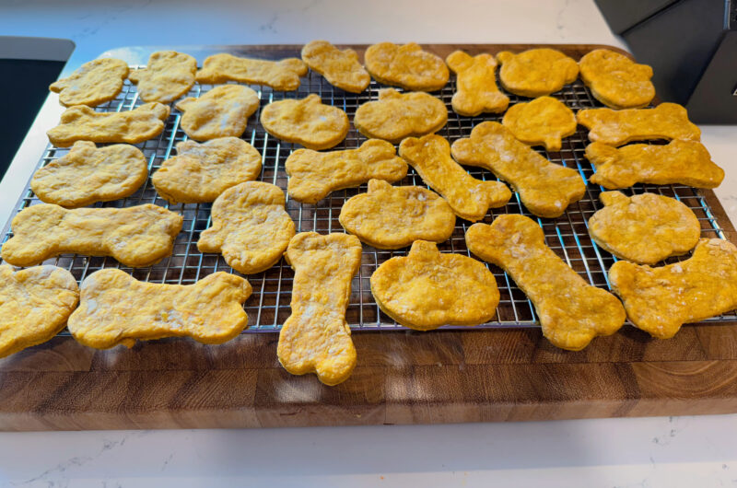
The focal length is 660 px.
### Next, the distance between the golden brown treat @ (158, 310) and the orange baked treat @ (547, 282). Round it. Tell me briefly.
Around 20 centimeters, point to point.

### What distance separates the golden brown treat @ (158, 310) from the camera? Round it. Tell me briefly.
32 centimeters.

### The spot at (578, 199) or the spot at (600, 85): which one is nearer the camera? Tell me briefly.
The spot at (578, 199).

### How far away does the orange baked treat @ (547, 282) sit from the point where this was shot? Round it. Tell me briefly.
Approximately 34 centimeters.

### How far is the spot at (600, 85) to the spot at (383, 245)? Round it. Tell me briefly.
Roughly 20 centimeters in a straight line.

### Distance from camera to the spot at (80, 154): does it exceed 30 centimeters? Reply YES or NO.
YES

### Say how far the spot at (80, 154) is from the spot at (578, 199). Round it. Tell me briefly.
29 centimeters

